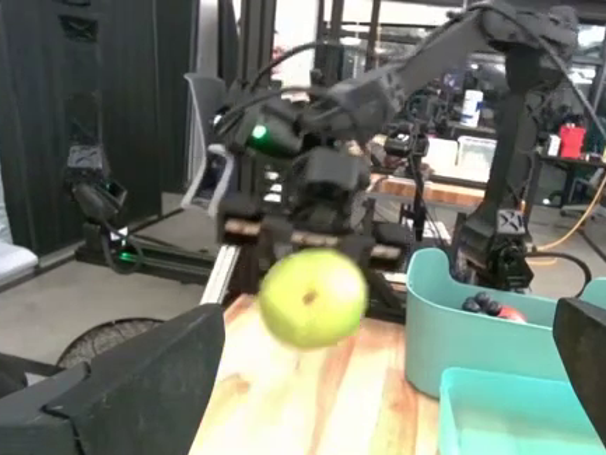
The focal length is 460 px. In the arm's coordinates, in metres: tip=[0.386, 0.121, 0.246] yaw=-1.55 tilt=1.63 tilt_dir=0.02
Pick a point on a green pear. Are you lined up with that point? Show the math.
Green pear: at (314, 289)
Going straight down, the gripper lands: below the image
Error right in the image ~ -0.036 m
Error up in the image ~ 0.211 m
Image right, in the arm's axes = (cos(yaw), sin(yaw)) = (cos(-1.55), sin(-1.55)) = (0.021, -1.000)
Image up, in the arm's axes = (-sin(yaw), cos(yaw)) = (1.000, 0.021)
Move = error right * image right + error up * image up = -0.036 * (0.021, -1.000) + 0.211 * (1.000, 0.021) = (0.210, 0.040) m
New position = tip + move = (0.386, 0.121) + (0.210, 0.040) = (0.596, 0.161) m
Length of the move = sqrt(0.210**2 + 0.040**2) = 0.214 m
Lined up (within 0.02 m)? 0.214 >= 0.02, so no
